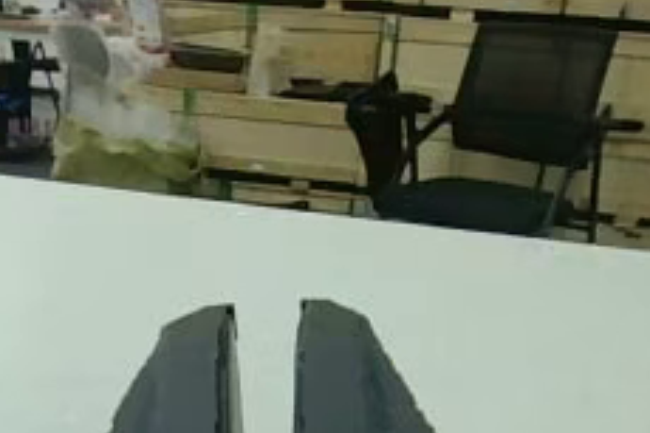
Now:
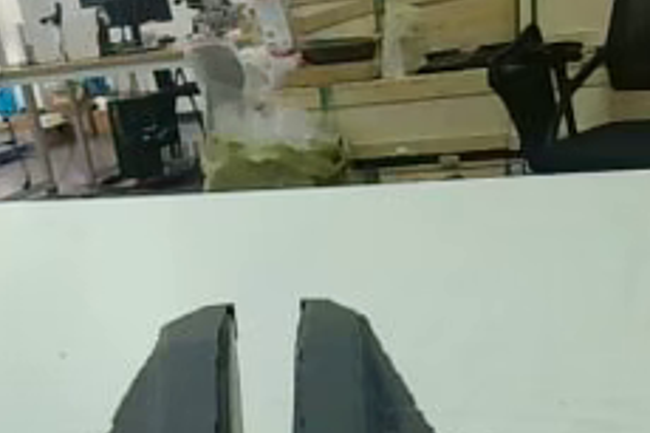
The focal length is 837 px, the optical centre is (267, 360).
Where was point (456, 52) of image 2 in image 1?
[319, 82]
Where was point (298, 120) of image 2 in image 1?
[159, 119]
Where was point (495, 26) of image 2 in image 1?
[357, 66]
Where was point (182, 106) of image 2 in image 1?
[37, 80]
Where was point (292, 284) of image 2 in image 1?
[151, 289]
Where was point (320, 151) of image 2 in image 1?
[177, 154]
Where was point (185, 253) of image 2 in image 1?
[40, 240]
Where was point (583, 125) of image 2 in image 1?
[424, 175]
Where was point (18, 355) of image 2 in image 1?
out of view
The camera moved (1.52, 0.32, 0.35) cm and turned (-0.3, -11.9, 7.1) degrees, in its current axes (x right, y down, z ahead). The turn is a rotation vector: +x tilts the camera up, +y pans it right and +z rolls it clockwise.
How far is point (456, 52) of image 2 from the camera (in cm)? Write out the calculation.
Match in image 1: (319, 82)
Lens distortion: small
Corrected for the turn = (319, 82) rotated by (0.3, 11.9, -7.1) degrees = (461, 53)
Parallax in x = 461 - 456 = 5 px, too small to triangulate
Estimated depth ~ 262.0 cm
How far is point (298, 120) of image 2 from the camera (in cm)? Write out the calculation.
Match in image 1: (159, 119)
Lens distortion: small
Corrected for the turn = (159, 119) rotated by (0.3, 11.9, -7.1) degrees = (304, 121)
Parallax in x = 304 - 298 = 6 px, too small to triangulate
Estimated depth ~ 263.7 cm
